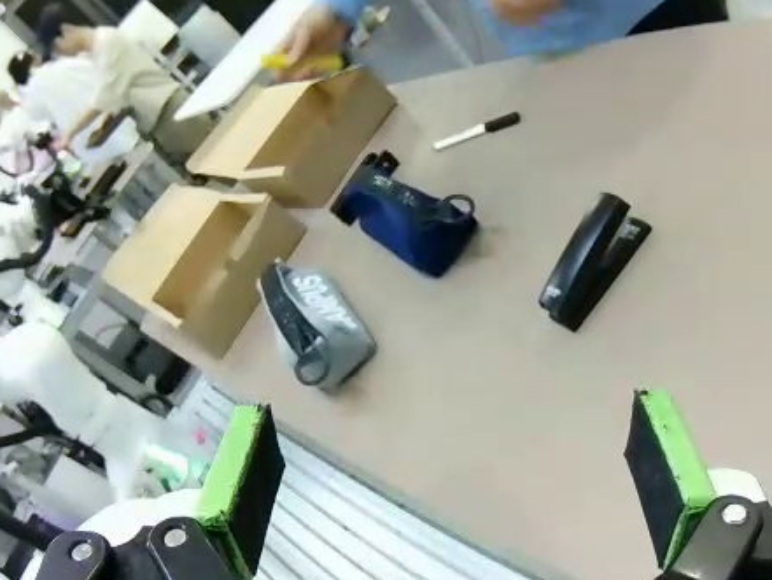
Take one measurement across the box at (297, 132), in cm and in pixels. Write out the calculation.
Actual size ≈ 23.7 cm
Endpoints: (251, 188), (351, 68)
Apparent size = √((351 − 251)² + (188 − 68)²) = 156 px
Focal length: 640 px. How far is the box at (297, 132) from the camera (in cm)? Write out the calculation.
Distance from the camera = focal length × actual size ÷ apparent size = 640 × 23.7 ÷ 156 = 97.2 cm
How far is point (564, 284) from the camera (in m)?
0.505
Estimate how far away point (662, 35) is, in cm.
66.4
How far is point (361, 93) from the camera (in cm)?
94.1
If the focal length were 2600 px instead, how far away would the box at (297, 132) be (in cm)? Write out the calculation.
Distance from the camera = focal length × actual size ÷ apparent size = 2600 × 23.7 ÷ 156 = 395.0 cm
